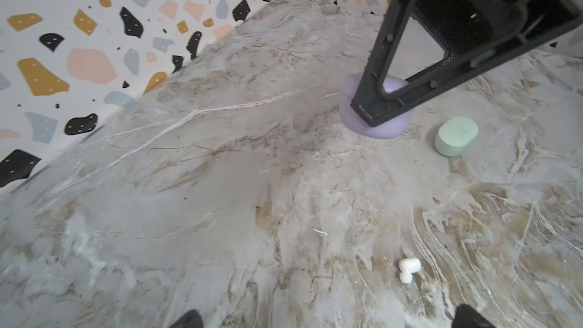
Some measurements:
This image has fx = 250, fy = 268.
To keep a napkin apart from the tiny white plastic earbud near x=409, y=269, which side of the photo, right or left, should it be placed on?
left

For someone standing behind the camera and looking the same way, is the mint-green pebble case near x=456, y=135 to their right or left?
right

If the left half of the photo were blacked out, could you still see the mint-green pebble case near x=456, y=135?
yes

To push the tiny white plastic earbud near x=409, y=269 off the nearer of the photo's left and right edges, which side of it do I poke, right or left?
left

